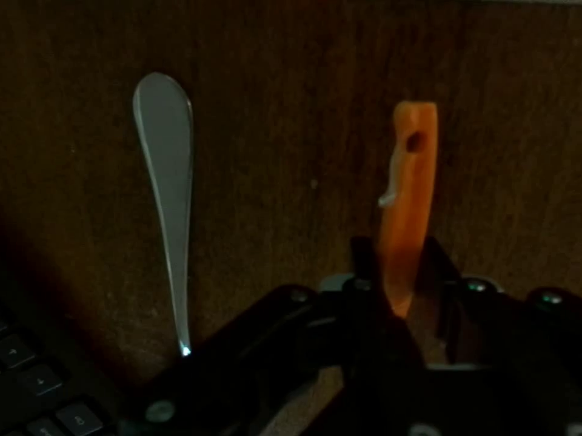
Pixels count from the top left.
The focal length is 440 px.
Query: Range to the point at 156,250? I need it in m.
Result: 0.205 m
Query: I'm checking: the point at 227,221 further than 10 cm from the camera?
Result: yes
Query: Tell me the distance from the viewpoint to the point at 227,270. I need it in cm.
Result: 20.5 cm
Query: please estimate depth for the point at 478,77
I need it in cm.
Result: 16.0 cm
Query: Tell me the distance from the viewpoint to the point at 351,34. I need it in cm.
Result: 15.9 cm
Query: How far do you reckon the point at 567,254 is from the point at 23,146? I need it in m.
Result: 0.233 m
